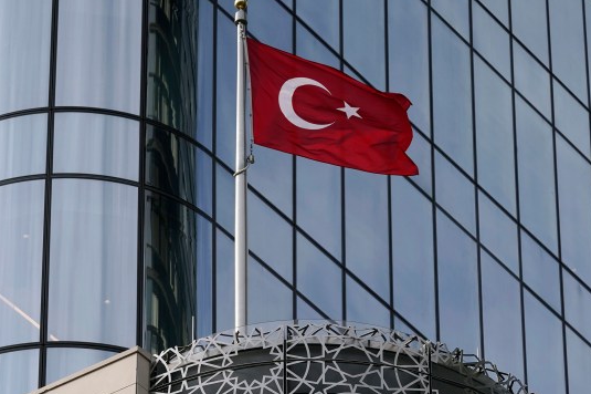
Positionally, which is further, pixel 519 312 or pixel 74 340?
pixel 519 312

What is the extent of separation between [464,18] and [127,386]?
22.5 metres

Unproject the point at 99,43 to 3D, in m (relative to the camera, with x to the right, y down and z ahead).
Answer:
(-3.65, -2.86, 40.94)

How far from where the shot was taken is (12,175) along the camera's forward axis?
39.6 m

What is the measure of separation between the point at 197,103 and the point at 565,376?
13.6 m

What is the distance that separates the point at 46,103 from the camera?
4013cm

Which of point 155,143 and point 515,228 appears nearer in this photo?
point 155,143

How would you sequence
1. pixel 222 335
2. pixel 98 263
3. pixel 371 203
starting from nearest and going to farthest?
pixel 222 335 → pixel 98 263 → pixel 371 203

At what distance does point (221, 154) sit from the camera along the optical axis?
4149cm

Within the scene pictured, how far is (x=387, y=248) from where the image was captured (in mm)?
45662

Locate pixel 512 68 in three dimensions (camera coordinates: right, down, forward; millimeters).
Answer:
(5328, -3167, 53781)

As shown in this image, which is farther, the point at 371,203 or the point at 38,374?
the point at 371,203

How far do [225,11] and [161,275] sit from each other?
661 centimetres

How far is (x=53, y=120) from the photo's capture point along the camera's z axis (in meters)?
40.0

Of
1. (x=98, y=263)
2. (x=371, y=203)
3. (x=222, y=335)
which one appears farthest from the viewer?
(x=371, y=203)

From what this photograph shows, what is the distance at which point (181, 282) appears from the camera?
129 feet

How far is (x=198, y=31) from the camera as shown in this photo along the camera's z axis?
1662 inches

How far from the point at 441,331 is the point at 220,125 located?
25.8 ft

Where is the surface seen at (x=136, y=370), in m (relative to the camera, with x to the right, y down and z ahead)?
(-2.35, 2.55, 32.32)

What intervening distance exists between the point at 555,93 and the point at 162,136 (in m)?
17.6

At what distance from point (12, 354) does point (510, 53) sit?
20.2 m

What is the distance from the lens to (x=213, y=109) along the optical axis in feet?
137

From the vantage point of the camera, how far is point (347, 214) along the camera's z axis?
4490 cm
